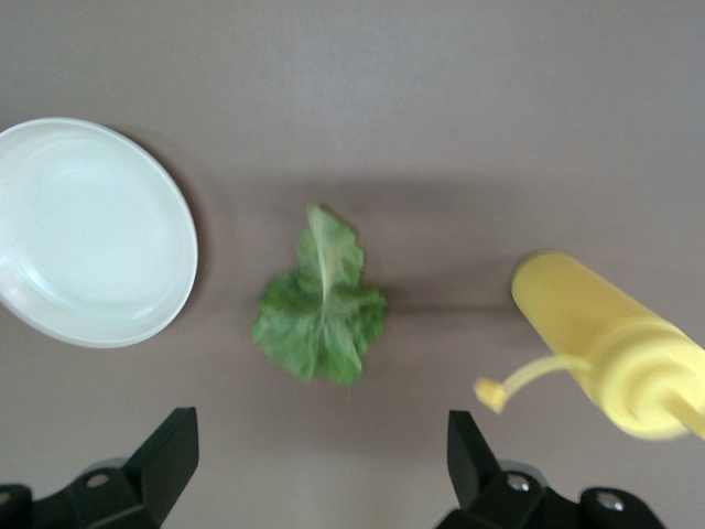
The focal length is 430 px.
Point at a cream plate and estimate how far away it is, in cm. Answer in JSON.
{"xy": [99, 248], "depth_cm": 38.4}
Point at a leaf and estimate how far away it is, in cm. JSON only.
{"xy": [316, 325], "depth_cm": 38.4}
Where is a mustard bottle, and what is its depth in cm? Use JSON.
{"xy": [630, 358], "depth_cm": 22.5}
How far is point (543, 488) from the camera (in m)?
0.103
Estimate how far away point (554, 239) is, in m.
0.373
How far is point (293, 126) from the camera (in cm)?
34.9
